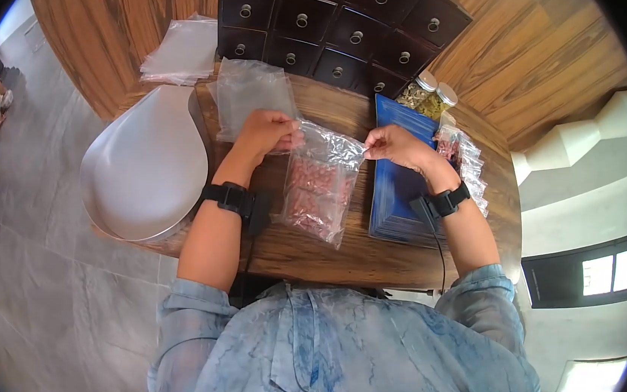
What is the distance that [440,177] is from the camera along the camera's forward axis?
11.91 inches

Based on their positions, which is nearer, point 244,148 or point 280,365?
point 280,365

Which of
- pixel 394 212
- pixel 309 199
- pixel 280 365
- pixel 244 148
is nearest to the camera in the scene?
pixel 280 365

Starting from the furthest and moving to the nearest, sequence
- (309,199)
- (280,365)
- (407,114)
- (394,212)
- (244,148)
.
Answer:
(407,114)
(394,212)
(309,199)
(244,148)
(280,365)

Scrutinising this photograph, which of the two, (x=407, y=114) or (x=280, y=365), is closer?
(x=280, y=365)

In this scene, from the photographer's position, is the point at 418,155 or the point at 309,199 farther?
the point at 309,199

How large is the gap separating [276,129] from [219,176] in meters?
0.11

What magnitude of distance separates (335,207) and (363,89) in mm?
293

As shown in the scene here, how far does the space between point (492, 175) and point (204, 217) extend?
76.4cm

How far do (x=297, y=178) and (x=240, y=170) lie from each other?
9.9cm

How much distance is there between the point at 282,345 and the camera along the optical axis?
0.627ft

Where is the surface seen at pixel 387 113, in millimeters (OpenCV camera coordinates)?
(163, -182, 466)

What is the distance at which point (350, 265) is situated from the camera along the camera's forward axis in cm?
38.0

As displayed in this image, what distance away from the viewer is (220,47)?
0.37m

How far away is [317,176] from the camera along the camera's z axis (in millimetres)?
375

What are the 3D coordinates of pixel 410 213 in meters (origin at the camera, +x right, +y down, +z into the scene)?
(0.189, 0.033, 0.427)

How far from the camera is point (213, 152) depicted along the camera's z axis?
351 mm

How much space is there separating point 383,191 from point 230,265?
28.7 cm

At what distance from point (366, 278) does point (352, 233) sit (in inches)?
3.29

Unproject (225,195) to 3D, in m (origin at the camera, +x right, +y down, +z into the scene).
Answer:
(-0.113, -0.001, 0.284)

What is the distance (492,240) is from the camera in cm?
28.0

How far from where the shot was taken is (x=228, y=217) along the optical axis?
0.30 metres

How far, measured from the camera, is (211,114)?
0.38 metres
